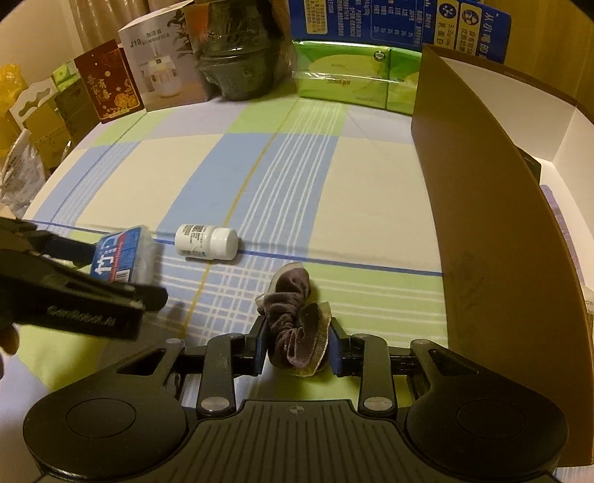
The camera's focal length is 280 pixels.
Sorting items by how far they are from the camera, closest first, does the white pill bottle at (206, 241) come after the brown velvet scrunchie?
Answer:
Yes
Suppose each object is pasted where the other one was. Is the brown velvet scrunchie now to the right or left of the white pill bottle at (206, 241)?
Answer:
Left
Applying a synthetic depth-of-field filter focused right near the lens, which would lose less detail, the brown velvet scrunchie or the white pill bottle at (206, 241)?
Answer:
The brown velvet scrunchie
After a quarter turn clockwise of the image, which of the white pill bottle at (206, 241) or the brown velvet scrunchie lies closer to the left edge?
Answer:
The brown velvet scrunchie
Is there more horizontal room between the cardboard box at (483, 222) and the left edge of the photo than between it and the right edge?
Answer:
Yes
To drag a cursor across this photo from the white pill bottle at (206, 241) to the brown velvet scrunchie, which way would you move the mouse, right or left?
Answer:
Right
